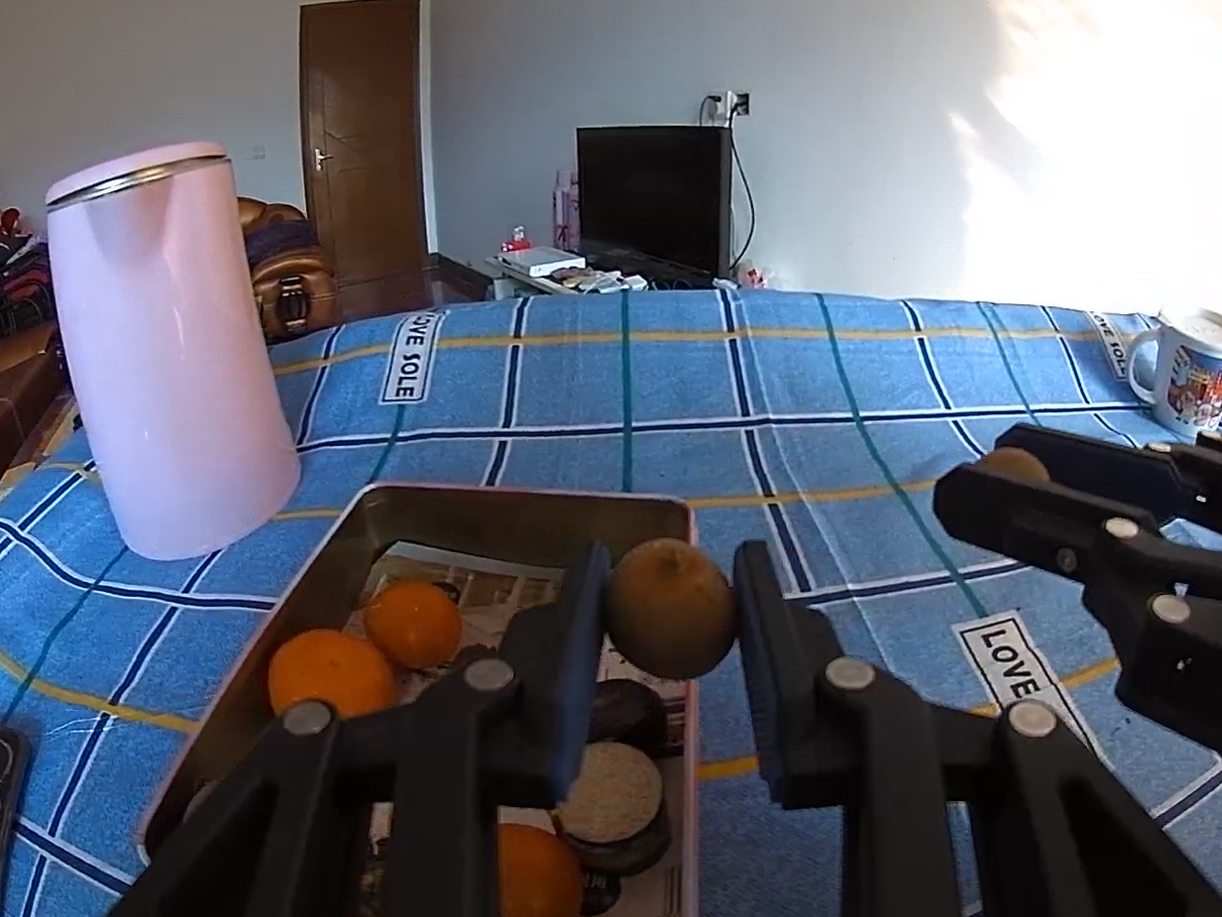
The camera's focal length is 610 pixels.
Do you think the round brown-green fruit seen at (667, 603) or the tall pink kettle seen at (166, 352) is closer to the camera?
the round brown-green fruit
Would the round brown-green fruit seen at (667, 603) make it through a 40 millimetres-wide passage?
yes
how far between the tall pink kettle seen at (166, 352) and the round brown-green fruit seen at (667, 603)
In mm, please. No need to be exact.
about 286 millimetres
